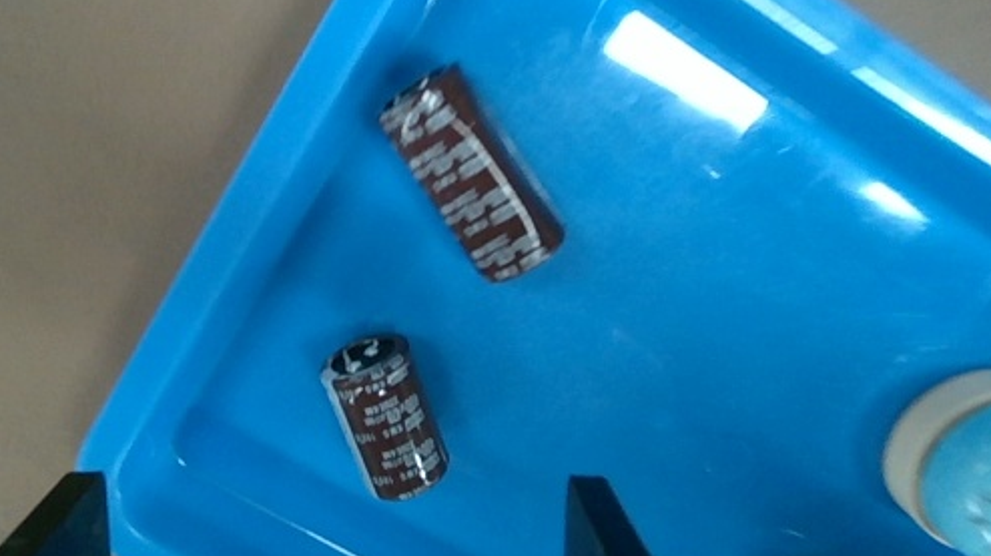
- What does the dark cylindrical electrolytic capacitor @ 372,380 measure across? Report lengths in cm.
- 2.6 cm
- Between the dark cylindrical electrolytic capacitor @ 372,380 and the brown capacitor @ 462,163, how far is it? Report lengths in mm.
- 73 mm
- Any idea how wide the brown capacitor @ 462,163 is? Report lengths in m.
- 0.025 m
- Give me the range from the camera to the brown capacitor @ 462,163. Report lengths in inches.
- 8.5 in
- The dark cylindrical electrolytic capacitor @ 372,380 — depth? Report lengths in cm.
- 23.8 cm
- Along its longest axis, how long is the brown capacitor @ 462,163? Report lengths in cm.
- 6.1 cm
